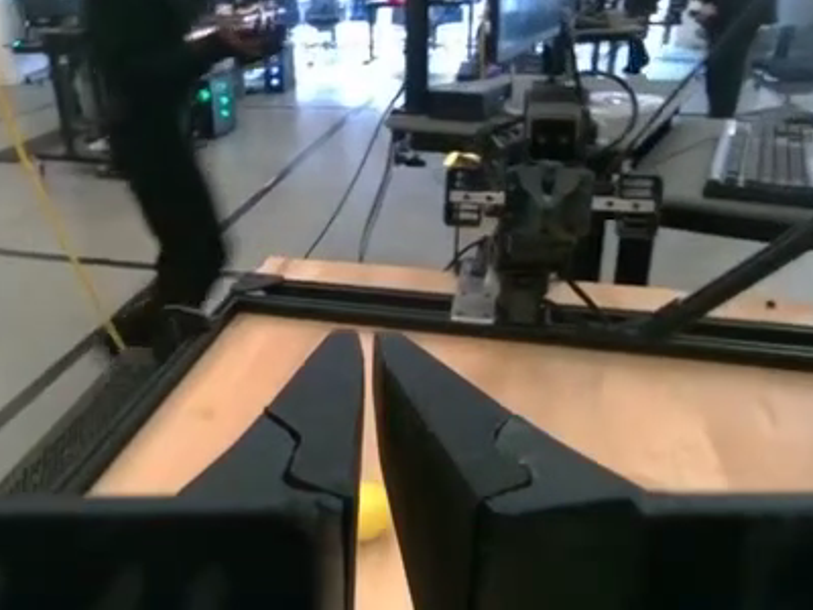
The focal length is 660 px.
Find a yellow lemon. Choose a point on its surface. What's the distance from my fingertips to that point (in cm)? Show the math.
Where the fingertips would meet: at (371, 365), depth ≈ 11.0 cm
Yellow lemon: at (374, 521), depth ≈ 50.4 cm
Ahead = object depth − fingertip depth = 50.4 − 11.0 = 39.4 cm
Right of the fingertips ≈ 4.0 cm
Down from the fingertips ≈ 18.9 cm
Total distance = √(ahead² + right² + down²) = √(39.4² + 4.0² + 18.9²) = 43.9 cm
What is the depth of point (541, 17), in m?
1.238
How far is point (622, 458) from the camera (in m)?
0.582
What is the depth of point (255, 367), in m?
0.746
